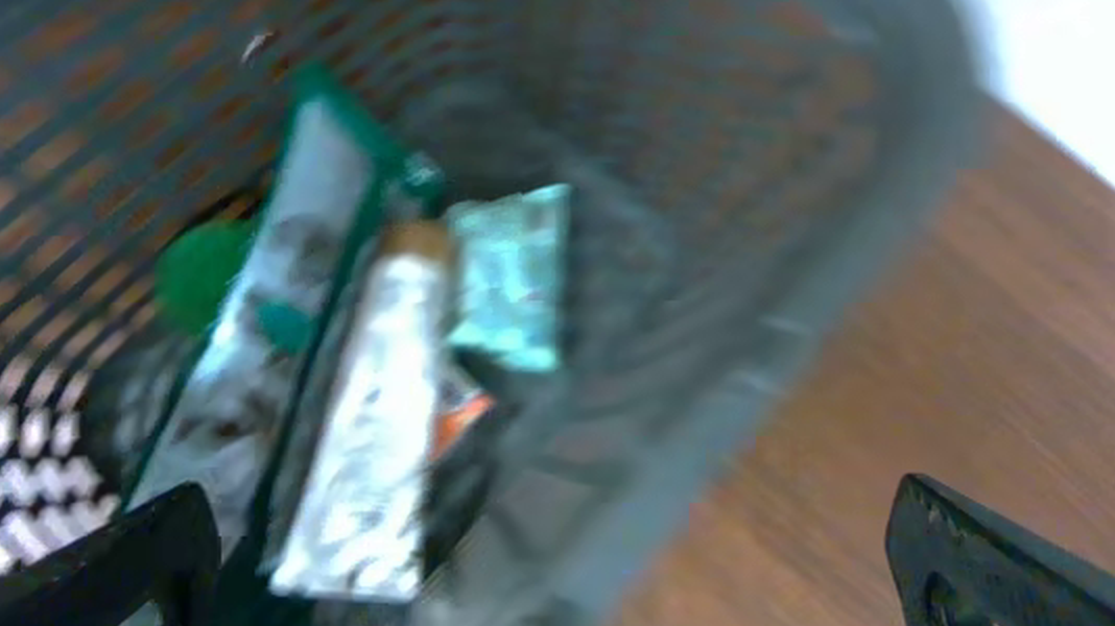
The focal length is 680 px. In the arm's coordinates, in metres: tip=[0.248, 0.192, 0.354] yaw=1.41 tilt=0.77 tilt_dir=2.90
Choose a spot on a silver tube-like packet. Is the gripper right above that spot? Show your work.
Silver tube-like packet: pixel (378, 447)
Spot straight below the gripper: (506, 502)
Offset right in the image ≈ -0.071 m
Offset up in the image ≈ 0.028 m
Image right, in the arm's axes = (cos(yaw), sin(yaw)) = (cos(1.41), sin(1.41)) = (0.160, 0.987)
Image up, in the arm's axes = (-sin(yaw), cos(yaw)) = (-0.987, 0.160)
Move = offset right × image right + offset up × image up = -0.071 × (0.160, 0.987) + 0.028 × (-0.987, 0.160) = (-0.039, -0.066) m
New position = tip + move = (0.248, 0.192) + (-0.039, -0.066) = (0.209, 0.126) m
Length of the move = √((-0.039)² + (-0.066)²) = 0.077 m
Lined up (within 0.02 m)? 0.077 ≥ 0.02, so no
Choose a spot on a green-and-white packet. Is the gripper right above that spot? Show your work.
Green-and-white packet: pixel (295, 238)
Spot straight below the gripper: (506, 502)
Offset right in the image ≈ -0.116 m
Offset up in the image ≈ 0.130 m
Image right, in the arm's axes = (cos(yaw), sin(yaw)) = (cos(1.41), sin(1.41)) = (0.160, 0.987)
Image up, in the arm's axes = (-sin(yaw), cos(yaw)) = (-0.987, 0.160)
Move = offset right × image right + offset up × image up = -0.116 × (0.160, 0.987) + 0.130 × (-0.987, 0.160) = (-0.147, -0.094) m
New position = tip + move = (0.248, 0.192) + (-0.147, -0.094) = (0.101, 0.098) m
Length of the move = √((-0.147)² + (-0.094)²) = 0.174 m
Lined up (within 0.02 m)? 0.174 ≥ 0.02, so no
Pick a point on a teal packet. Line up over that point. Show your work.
Teal packet: pixel (510, 278)
Spot straight below the gripper: (506, 502)
Offset right in the image ≈ -0.002 m
Offset up in the image ≈ 0.132 m
Image right, in the arm's axes = (cos(yaw), sin(yaw)) = (cos(1.41), sin(1.41)) = (0.160, 0.987)
Image up, in the arm's axes = (-sin(yaw), cos(yaw)) = (-0.987, 0.160)
Move = offset right × image right + offset up × image up = -0.002 × (0.160, 0.987) + 0.132 × (-0.987, 0.160) = (-0.131, 0.019) m
New position = tip + move = (0.248, 0.192) + (-0.131, 0.019) = (0.117, 0.211) m
Length of the move = √((-0.131)² + 0.019²) = 0.132 m
Lined up before the move (within 0.02 m)? 0.132 ≥ 0.02, so no
